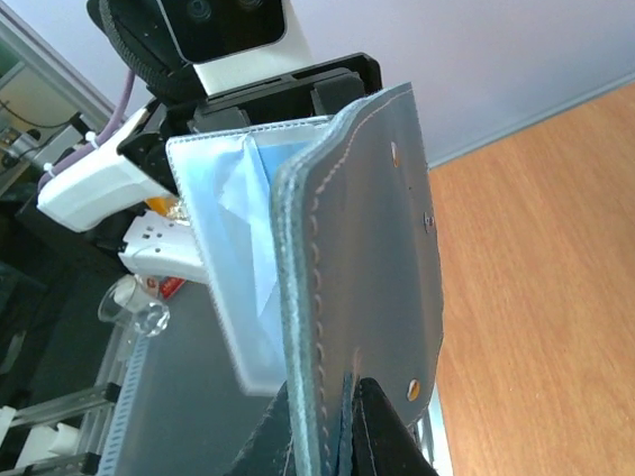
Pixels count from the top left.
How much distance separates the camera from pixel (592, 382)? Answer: 15.5 inches
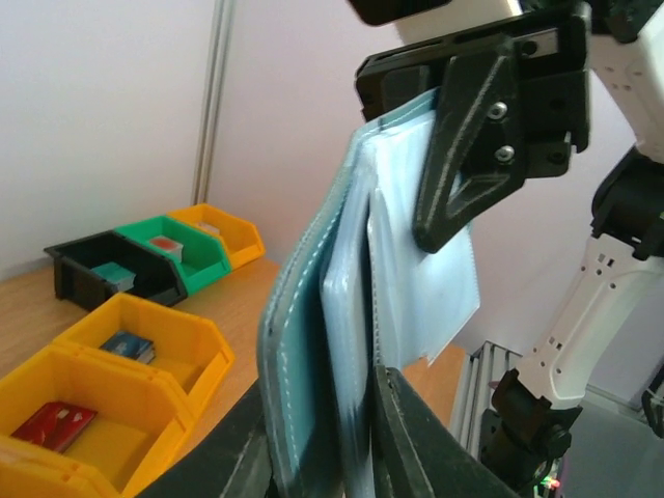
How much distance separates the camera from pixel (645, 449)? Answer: 25.3 inches
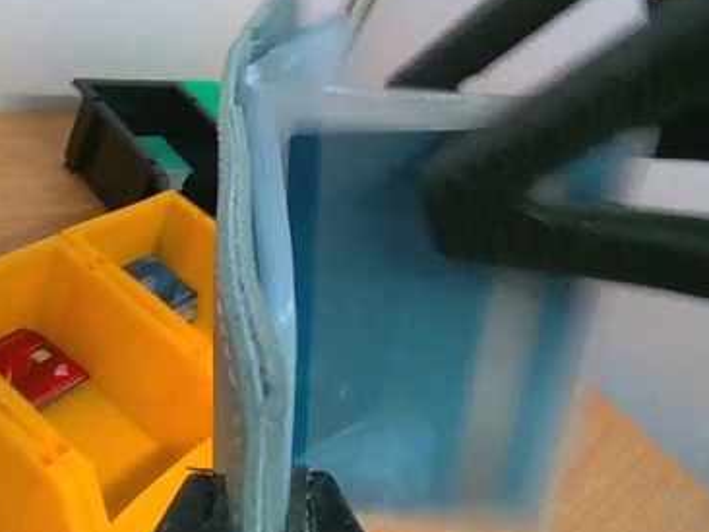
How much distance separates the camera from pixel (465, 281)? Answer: 5.2 inches
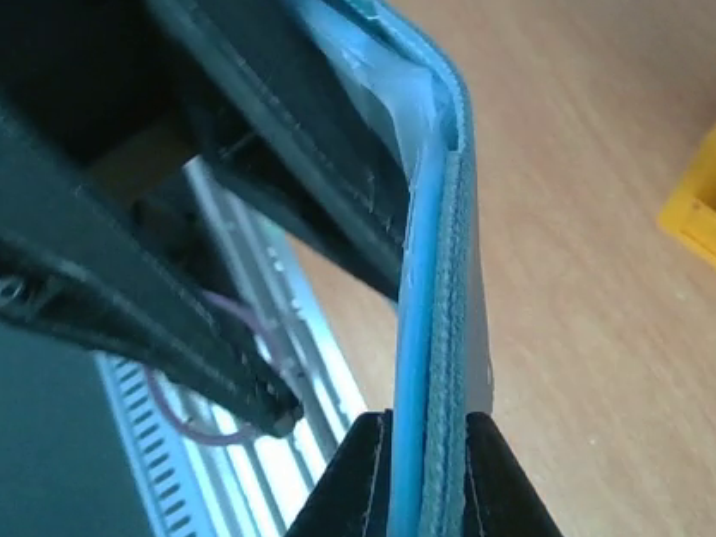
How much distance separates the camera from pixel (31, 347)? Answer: 21.7 inches
